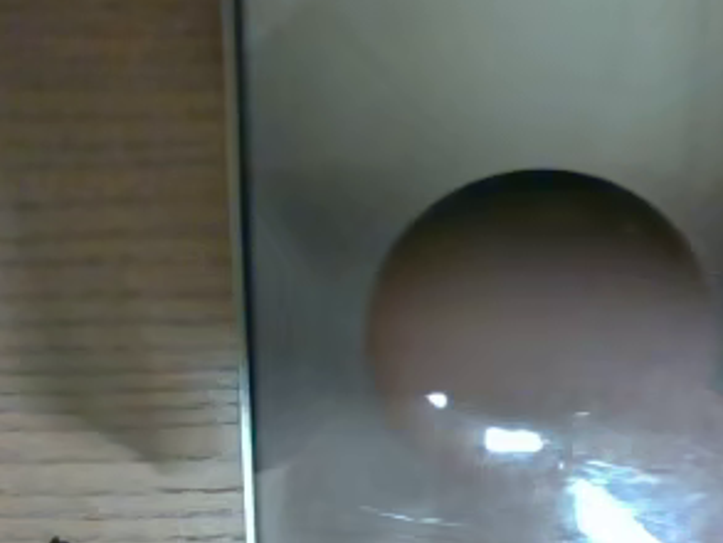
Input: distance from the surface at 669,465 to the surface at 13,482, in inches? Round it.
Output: 4 in
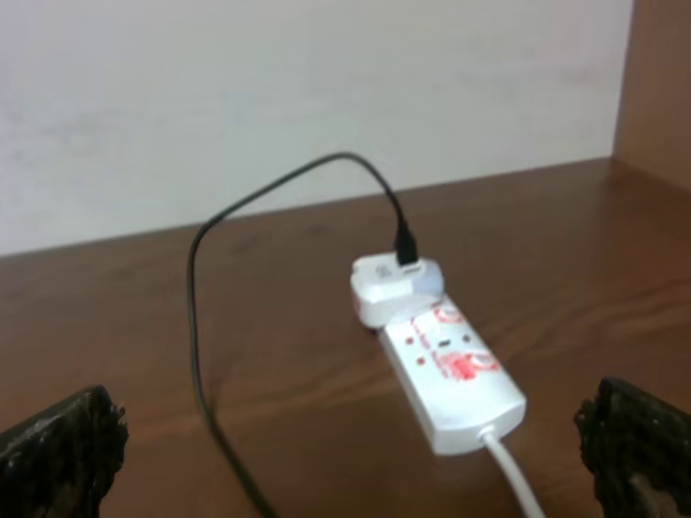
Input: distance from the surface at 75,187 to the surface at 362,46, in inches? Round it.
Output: 15 in
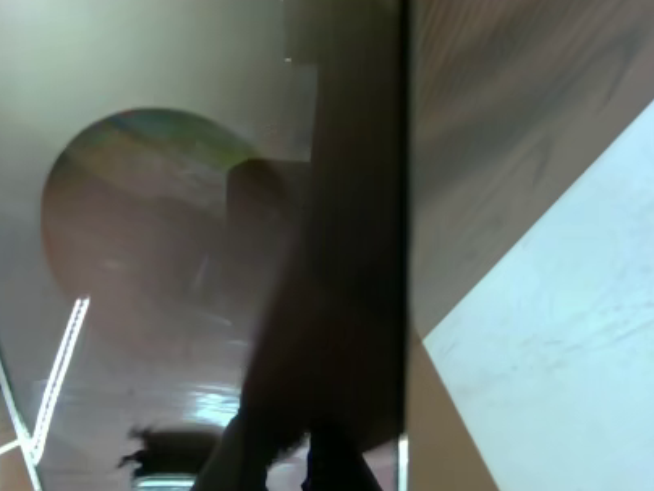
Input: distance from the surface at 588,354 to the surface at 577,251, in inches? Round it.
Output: 5 in
